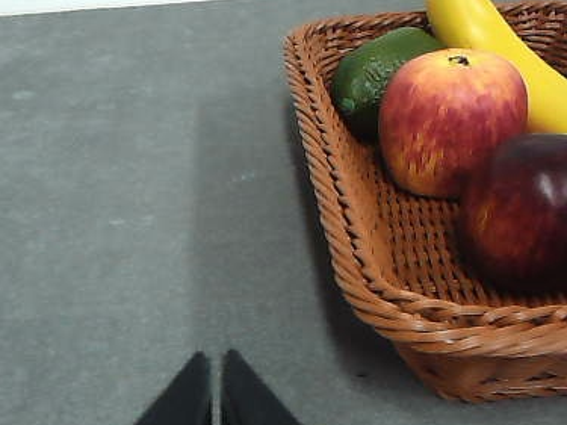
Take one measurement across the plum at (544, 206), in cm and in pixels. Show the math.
Real span ≈ 6.2 cm
Edge pixels: (544, 133), (544, 291)
Apparent span = 291 - 133 = 158 px
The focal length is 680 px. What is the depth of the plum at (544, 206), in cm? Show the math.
Depth = focal length * real span / apparent span = 680 * 6.2 / 158 = 26.7 cm
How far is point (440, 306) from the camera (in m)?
0.21
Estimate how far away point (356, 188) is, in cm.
29.3
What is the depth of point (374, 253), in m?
0.25
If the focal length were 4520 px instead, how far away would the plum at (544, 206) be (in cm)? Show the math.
Depth = focal length * real span / apparent span = 4520 * 6.2 / 158 = 177.4 cm
